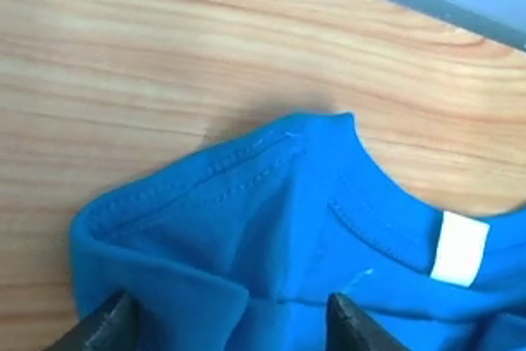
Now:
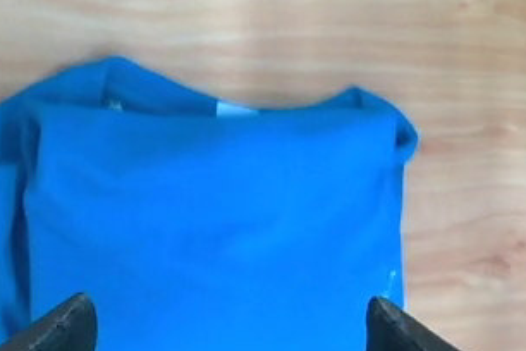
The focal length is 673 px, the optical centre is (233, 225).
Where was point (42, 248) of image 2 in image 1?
out of view
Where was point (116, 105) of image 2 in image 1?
out of view
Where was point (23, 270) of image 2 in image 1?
out of view
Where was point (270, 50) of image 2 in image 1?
out of view
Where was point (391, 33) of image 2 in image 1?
out of view
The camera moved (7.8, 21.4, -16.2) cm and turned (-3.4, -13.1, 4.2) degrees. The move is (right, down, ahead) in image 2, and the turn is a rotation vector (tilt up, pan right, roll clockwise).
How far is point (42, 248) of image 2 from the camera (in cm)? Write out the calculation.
In image 1: out of view, so can't triangulate
Depth by eye: about 29.7 cm
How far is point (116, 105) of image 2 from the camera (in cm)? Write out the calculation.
In image 1: out of view, so can't triangulate
Depth by eye: about 32.9 cm
